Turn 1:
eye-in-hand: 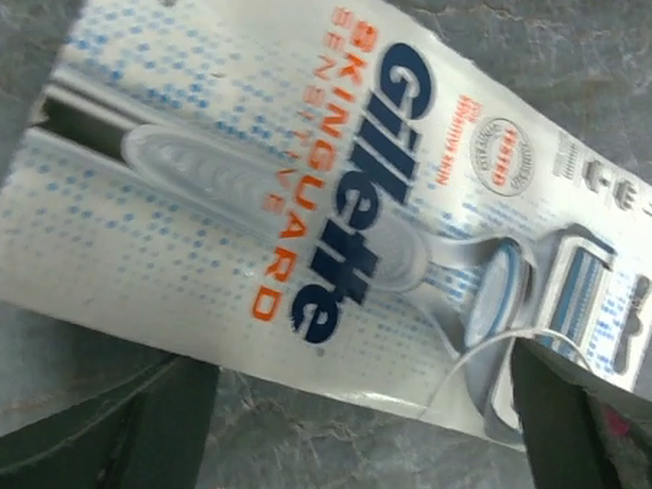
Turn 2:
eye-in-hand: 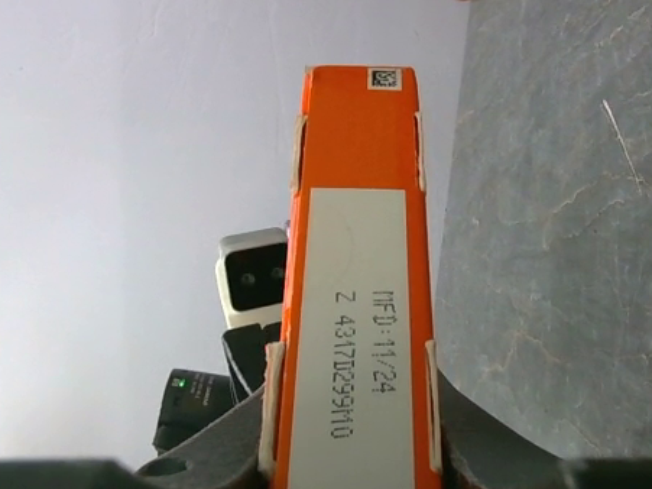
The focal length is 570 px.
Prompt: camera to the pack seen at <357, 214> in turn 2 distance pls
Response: About 97 millimetres from the camera.

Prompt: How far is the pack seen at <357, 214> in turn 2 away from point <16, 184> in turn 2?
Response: Close to 744 millimetres.

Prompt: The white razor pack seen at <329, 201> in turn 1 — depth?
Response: 143 millimetres, roughly.

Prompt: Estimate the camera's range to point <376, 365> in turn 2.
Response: About 80 millimetres.

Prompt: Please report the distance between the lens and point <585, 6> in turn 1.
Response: It's 210 millimetres away.

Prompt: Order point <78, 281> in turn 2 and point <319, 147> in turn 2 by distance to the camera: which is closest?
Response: Point <319, 147> in turn 2 is closest.

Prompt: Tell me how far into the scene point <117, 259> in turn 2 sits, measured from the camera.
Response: About 751 millimetres from the camera.

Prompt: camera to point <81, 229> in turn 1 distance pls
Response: It's 121 millimetres away.

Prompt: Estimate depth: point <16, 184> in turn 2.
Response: The camera is 729 millimetres from point <16, 184> in turn 2.

